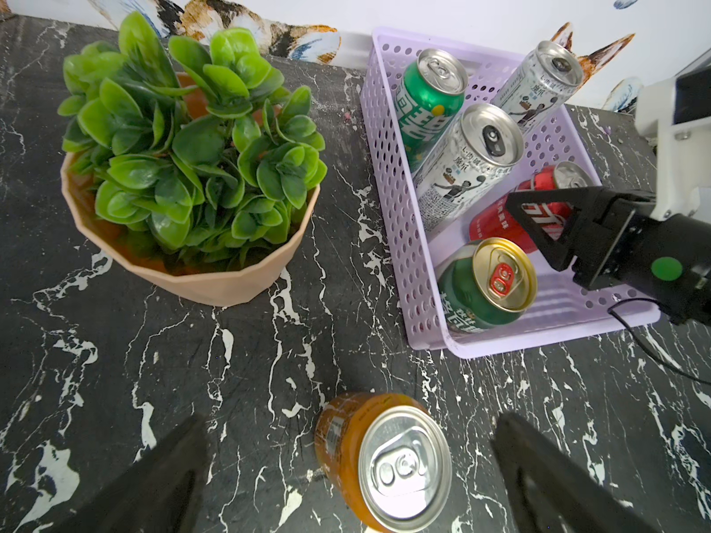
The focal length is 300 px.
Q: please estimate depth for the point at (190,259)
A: 18.6 cm
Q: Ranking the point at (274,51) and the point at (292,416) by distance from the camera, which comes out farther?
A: the point at (274,51)
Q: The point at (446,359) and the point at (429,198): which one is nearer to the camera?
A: the point at (429,198)
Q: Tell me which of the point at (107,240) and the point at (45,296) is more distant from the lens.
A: the point at (45,296)
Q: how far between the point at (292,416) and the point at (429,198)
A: 21.2 cm
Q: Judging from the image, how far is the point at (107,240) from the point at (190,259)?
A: 4.1 cm
